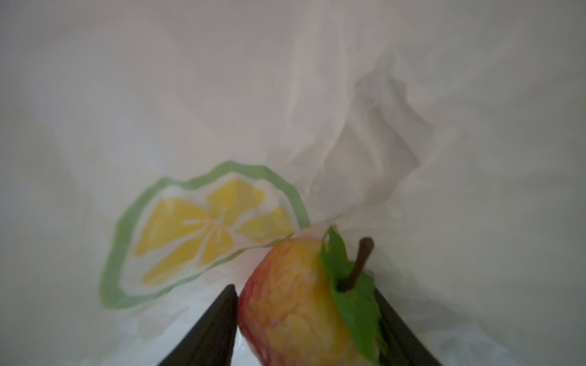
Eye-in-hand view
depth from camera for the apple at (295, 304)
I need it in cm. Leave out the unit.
6.9
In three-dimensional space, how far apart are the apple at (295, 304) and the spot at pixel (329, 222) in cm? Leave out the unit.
4.8
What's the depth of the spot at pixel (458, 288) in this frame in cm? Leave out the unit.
8.7
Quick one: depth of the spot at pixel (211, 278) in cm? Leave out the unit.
13.7
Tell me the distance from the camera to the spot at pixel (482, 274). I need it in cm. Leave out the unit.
8.4
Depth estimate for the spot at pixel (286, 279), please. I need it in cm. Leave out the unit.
7.3
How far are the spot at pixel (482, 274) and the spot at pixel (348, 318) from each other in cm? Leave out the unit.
6.1
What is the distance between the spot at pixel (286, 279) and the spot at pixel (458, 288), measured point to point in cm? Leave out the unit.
7.3
